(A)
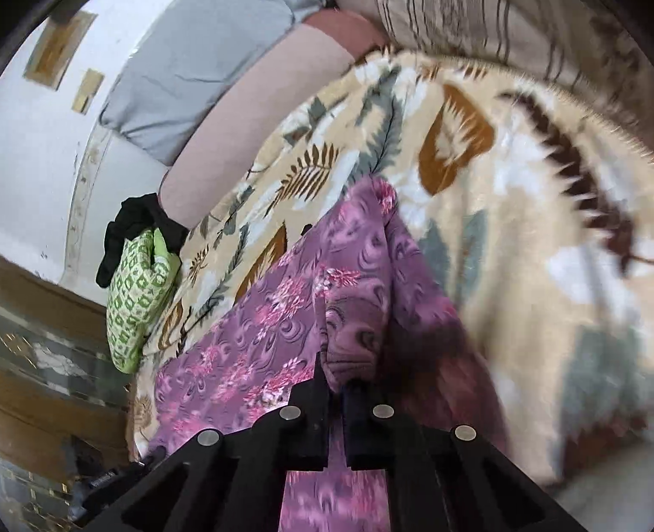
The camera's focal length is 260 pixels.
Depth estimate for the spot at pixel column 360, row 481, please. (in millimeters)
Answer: about 137 mm
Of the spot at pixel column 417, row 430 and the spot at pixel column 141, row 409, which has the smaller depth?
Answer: the spot at pixel column 417, row 430
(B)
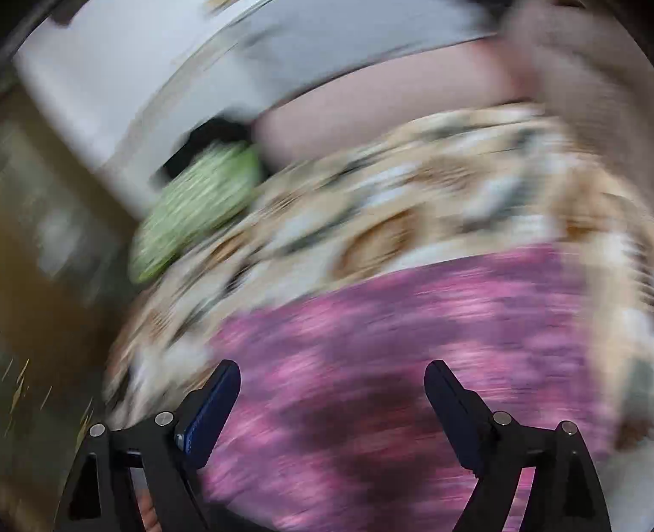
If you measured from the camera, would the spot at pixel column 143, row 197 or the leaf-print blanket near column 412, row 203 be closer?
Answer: the leaf-print blanket near column 412, row 203
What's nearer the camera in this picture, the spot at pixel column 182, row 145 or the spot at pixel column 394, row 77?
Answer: the spot at pixel column 394, row 77
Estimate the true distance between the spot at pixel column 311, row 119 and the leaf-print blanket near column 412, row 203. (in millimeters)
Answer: about 382 mm
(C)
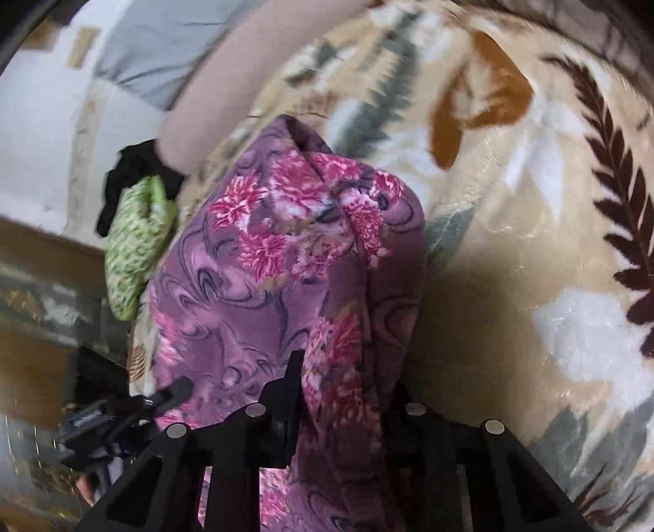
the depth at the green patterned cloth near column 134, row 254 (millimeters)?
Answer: about 592 mm
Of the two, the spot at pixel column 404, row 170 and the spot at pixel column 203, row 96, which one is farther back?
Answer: the spot at pixel column 203, row 96
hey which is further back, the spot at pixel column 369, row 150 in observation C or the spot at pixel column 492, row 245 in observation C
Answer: the spot at pixel column 369, row 150 in observation C
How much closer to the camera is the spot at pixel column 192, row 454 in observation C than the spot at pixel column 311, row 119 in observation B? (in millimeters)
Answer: 542 mm
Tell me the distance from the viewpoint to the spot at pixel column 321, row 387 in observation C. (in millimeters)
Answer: about 73 mm
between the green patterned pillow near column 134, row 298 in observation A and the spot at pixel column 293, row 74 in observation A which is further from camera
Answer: the green patterned pillow near column 134, row 298 in observation A
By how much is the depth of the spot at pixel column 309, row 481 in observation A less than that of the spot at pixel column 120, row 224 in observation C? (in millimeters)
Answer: 415 mm
